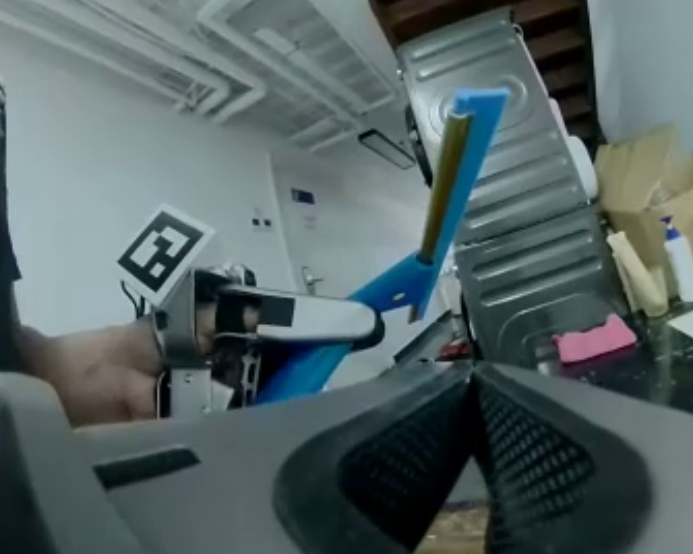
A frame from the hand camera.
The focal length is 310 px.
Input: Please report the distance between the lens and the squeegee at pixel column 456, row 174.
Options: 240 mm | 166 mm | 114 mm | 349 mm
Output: 114 mm
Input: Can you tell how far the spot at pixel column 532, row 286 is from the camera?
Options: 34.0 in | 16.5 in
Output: 34.0 in
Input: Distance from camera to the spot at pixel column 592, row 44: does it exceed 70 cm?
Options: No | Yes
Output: Yes
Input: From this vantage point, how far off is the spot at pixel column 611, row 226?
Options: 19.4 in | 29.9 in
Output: 29.9 in
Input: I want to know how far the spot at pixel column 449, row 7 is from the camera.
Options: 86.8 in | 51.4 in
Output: 51.4 in
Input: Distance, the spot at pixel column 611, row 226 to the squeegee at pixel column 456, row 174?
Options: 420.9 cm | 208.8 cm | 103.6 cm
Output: 103.6 cm
